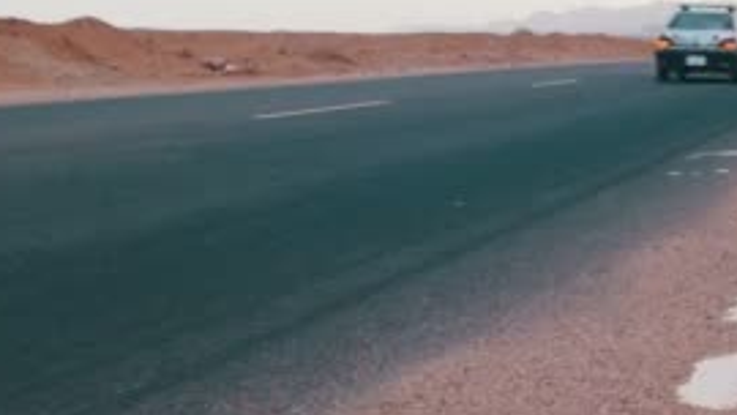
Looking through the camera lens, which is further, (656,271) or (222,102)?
(222,102)

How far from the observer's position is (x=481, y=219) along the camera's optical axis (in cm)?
873

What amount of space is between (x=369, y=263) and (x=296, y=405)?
2.59 meters

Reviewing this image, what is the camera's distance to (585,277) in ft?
22.3

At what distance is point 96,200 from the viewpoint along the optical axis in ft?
32.1

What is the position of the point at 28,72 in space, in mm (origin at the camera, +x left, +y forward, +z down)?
(8708, 38542, -3495)

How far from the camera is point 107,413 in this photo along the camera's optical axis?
453 centimetres

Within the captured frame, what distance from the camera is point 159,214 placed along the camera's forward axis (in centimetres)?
904

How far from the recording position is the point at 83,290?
653cm

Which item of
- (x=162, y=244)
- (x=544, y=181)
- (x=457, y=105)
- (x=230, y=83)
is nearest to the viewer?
(x=162, y=244)

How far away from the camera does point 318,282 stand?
262 inches

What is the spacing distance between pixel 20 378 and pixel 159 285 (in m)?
1.67

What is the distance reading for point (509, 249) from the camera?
7.61 meters

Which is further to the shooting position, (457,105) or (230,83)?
(230,83)

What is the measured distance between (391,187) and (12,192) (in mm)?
2612

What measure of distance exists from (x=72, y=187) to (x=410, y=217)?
9.76ft

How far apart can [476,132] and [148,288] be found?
9.29m

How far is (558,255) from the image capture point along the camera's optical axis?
744 centimetres

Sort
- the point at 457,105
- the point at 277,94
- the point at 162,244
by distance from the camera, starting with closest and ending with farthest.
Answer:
the point at 162,244 < the point at 457,105 < the point at 277,94

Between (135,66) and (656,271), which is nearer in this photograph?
(656,271)

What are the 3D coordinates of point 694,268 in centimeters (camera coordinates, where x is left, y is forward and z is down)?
(-159, 693, 30)

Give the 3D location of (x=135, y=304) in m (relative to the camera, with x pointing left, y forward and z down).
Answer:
(0.97, 6.20, 0.40)

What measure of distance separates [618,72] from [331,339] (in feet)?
112
